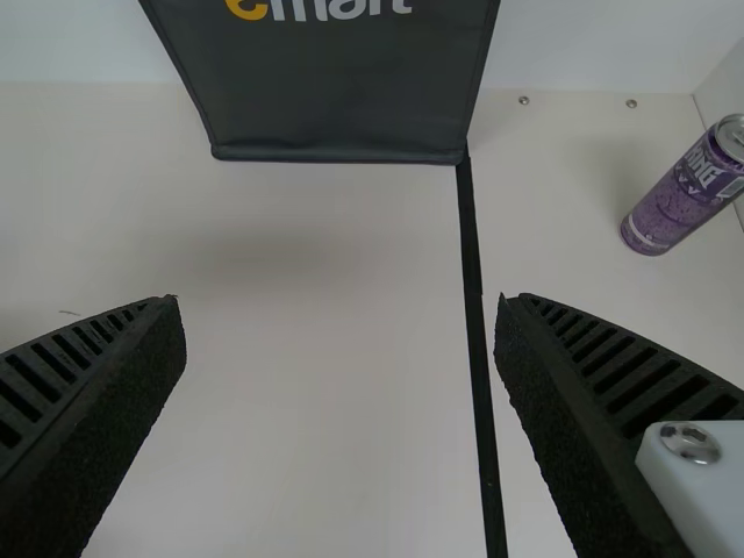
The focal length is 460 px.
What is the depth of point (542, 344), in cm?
9.2
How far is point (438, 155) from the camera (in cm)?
53.1
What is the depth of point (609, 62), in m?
0.562
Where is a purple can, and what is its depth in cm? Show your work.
Position in the image: (703, 183)
Edges: (673, 167), (717, 212)
Apparent size = sqrt((717 - 673)^2 + (212 - 167)^2) = 63 px
Physical size: about 5.6 cm
Depth = focal length * physical size / apparent size = 460 * 5.6 / 63 = 40.9 cm
